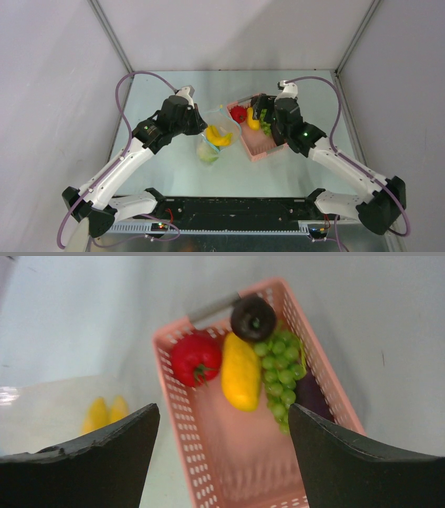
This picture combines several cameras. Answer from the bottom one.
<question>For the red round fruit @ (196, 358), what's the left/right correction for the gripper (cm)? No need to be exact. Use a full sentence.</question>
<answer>With respect to the gripper tips, the lateral displacement of the red round fruit @ (196, 358) is 4 cm to the left.</answer>
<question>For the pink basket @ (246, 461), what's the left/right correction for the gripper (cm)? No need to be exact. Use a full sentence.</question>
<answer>With respect to the gripper tips, the lateral displacement of the pink basket @ (246, 461) is 3 cm to the right.</answer>
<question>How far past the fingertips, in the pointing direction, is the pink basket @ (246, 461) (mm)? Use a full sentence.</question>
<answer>In the gripper's forward direction, the gap from the tips to the pink basket @ (246, 461) measures 40 mm.</answer>
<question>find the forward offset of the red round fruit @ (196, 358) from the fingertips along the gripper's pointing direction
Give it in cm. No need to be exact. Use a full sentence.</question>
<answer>To be level with the red round fruit @ (196, 358), the gripper must still advance 15 cm.</answer>
